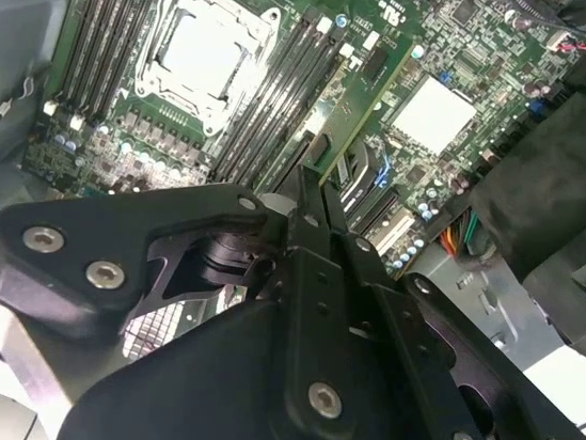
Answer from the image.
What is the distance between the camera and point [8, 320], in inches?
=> 2.7 inches
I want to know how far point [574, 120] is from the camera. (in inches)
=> 10.3 inches
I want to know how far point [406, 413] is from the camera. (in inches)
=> 2.9 inches
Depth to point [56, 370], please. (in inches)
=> 2.5 inches
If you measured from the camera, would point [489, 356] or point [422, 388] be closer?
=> Point [422, 388]
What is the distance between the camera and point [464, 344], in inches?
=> 4.1 inches
